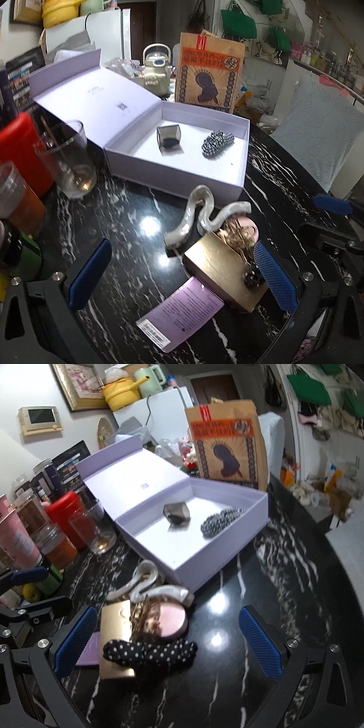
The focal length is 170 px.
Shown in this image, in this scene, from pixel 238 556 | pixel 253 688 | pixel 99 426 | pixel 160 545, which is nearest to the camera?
pixel 253 688

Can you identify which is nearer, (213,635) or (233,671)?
(233,671)

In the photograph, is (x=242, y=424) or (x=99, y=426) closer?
(x=242, y=424)

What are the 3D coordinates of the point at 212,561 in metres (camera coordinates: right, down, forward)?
(0.041, 0.022, 0.235)

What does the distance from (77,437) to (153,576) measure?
0.90 metres

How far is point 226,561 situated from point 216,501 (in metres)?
0.19

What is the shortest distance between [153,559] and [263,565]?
0.17m

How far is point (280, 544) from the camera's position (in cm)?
25.7

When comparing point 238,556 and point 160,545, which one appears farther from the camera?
point 160,545

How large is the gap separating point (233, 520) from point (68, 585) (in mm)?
377

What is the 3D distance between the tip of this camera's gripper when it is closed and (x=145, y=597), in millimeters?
84

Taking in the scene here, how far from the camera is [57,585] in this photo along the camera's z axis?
32.0cm

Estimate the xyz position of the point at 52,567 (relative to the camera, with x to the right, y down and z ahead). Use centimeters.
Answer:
(-30.0, 4.7, 31.8)

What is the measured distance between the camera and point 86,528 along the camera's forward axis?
1.068 feet

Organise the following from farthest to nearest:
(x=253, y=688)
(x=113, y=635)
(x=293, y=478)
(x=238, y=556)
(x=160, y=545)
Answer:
(x=293, y=478) → (x=160, y=545) → (x=238, y=556) → (x=113, y=635) → (x=253, y=688)

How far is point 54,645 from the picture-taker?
5.6cm

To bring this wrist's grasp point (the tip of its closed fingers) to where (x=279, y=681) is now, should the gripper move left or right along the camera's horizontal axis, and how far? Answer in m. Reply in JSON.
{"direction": "right", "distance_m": 0.048}

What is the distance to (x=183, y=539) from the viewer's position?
0.33 metres

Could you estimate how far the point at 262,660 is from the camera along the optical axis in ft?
0.23

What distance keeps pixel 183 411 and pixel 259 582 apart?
1.10 m

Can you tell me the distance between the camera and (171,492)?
1.347 ft

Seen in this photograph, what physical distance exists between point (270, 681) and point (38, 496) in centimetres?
67.8

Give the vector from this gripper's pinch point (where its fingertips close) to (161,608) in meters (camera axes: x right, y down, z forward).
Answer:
(-0.016, 0.034, 0.077)

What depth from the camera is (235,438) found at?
0.30 m

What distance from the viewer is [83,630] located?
80mm

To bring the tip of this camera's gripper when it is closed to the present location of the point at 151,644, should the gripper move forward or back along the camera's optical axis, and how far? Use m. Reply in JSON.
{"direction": "forward", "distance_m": 0.038}

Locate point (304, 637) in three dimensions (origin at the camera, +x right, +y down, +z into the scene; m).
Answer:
(0.145, 0.102, 0.142)
